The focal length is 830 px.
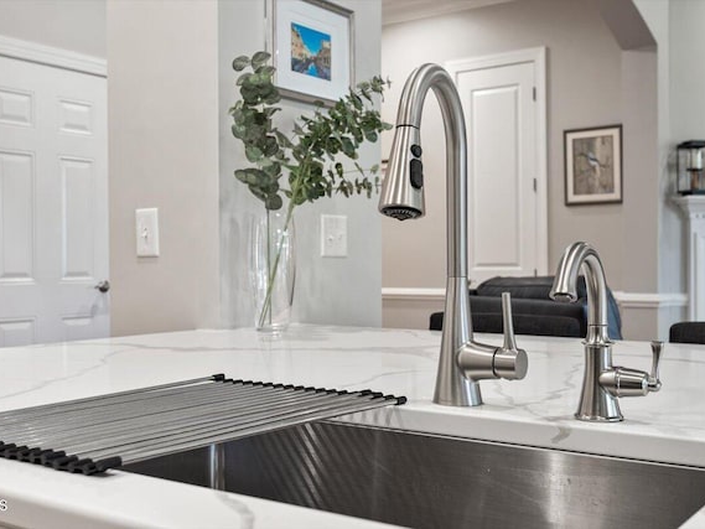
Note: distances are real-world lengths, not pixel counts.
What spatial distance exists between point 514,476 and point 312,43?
1.55 m

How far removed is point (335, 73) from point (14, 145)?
7.84 feet

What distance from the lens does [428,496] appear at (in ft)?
3.19

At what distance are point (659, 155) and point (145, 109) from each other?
3808 millimetres

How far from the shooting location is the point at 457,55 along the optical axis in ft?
20.0

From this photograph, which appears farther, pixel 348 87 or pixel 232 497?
pixel 348 87

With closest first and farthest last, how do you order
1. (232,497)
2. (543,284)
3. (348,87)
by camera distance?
(232,497)
(348,87)
(543,284)

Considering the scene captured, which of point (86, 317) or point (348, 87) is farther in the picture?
point (86, 317)

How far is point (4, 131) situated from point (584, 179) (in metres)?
3.55

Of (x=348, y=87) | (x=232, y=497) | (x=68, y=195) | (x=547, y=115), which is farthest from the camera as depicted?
(x=547, y=115)

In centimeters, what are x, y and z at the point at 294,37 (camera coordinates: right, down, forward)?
(-15, -58, 212)

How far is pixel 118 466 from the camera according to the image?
2.26 ft

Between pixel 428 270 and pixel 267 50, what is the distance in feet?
13.9

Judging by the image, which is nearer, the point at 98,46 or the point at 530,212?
the point at 98,46

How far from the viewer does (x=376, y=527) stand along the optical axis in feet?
1.80

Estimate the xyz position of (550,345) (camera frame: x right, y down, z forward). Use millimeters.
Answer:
(379, 154, 1587)

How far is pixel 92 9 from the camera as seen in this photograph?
441 centimetres

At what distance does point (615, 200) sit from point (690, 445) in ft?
16.0

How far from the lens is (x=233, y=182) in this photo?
6.35ft

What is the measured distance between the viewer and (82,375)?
1.22m

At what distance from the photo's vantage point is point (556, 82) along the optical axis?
223 inches

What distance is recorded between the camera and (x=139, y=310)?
2059 millimetres

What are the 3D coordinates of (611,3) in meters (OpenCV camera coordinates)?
(1.41, -1.43, 4.53)
